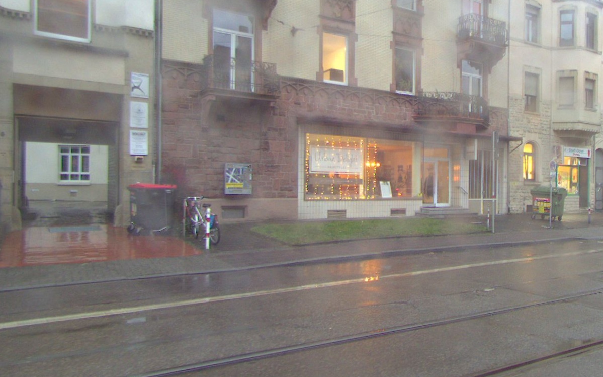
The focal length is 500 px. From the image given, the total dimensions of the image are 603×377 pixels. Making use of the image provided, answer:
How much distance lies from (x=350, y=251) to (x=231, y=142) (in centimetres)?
788

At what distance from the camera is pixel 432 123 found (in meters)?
21.4

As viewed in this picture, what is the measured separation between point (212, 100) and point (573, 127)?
19.0 metres

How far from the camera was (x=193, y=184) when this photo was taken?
665 inches

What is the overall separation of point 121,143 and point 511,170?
17.8m

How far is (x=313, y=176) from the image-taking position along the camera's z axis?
61.8 feet

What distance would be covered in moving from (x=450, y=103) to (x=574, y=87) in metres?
8.19

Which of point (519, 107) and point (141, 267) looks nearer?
point (141, 267)

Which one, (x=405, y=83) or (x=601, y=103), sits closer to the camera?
(x=405, y=83)

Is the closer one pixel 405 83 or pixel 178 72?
pixel 178 72

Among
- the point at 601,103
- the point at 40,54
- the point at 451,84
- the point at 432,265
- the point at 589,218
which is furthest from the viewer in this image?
the point at 601,103

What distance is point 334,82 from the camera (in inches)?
753

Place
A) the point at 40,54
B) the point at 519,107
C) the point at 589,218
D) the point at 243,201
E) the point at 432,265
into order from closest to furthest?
the point at 432,265
the point at 40,54
the point at 243,201
the point at 589,218
the point at 519,107

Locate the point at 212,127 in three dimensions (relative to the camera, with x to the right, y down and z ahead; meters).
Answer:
(-2.92, -1.95, 17.15)

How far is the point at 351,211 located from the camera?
1960 centimetres

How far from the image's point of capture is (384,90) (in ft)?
66.3

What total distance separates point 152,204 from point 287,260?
497 cm

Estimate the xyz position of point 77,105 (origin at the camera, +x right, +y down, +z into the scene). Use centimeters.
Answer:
(-665, -239, 1606)

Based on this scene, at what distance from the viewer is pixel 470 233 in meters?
14.3

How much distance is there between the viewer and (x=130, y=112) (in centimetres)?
1589

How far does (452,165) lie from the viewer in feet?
73.7

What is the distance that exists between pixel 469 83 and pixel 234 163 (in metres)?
12.9

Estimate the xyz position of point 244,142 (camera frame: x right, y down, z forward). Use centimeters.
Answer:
(-191, -153, 1769)
